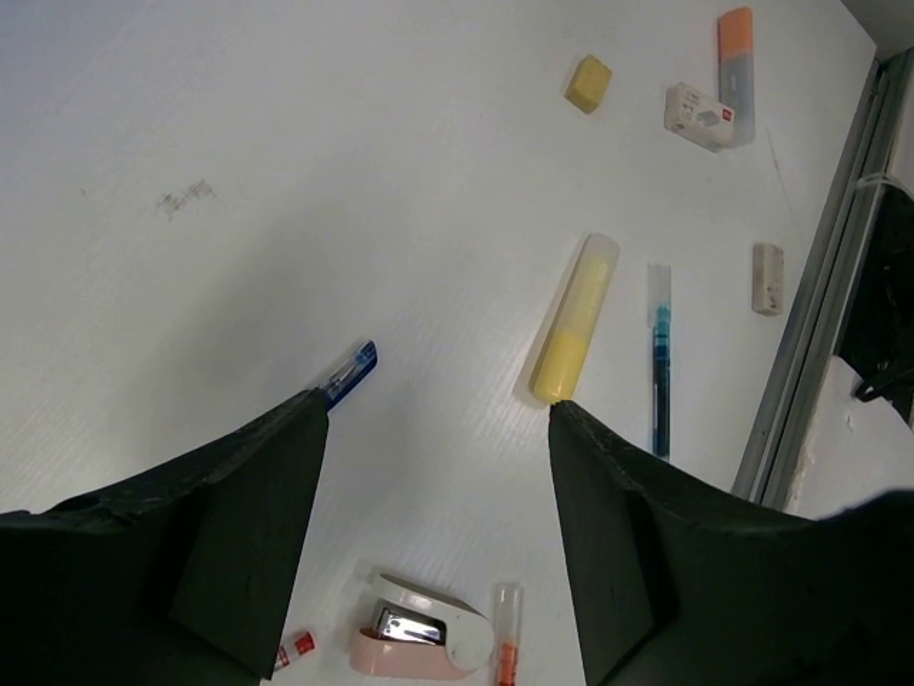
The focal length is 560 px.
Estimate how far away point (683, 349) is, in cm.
39.1
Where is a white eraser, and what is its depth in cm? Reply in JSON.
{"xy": [696, 115], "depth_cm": 41.0}
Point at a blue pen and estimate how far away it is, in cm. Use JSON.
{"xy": [360, 363], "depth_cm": 28.8}
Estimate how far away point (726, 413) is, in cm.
40.1
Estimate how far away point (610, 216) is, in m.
0.381
